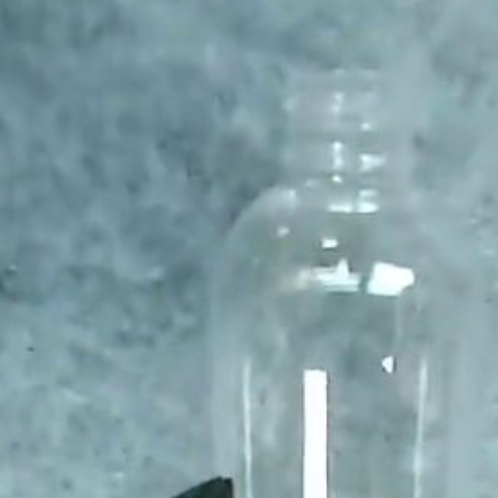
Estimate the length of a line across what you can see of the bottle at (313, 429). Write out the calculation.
Physical size ~ 4.6 cm
Opposite edges: (215, 429), (464, 429)
Size in pixels = 464 - 215 = 249 px
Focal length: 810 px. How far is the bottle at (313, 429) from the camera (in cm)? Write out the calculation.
Distance from the camera = focal length * physical size / size in pixels = 810 * 4.6 / 249 = 15.0 cm
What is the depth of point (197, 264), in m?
0.140
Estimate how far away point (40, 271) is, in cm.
13.9
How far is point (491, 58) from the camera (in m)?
0.131
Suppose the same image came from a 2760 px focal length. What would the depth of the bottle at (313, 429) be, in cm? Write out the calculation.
Distance from the camera = focal length * physical size / size in pixels = 2760 * 4.6 / 249 = 51.0 cm
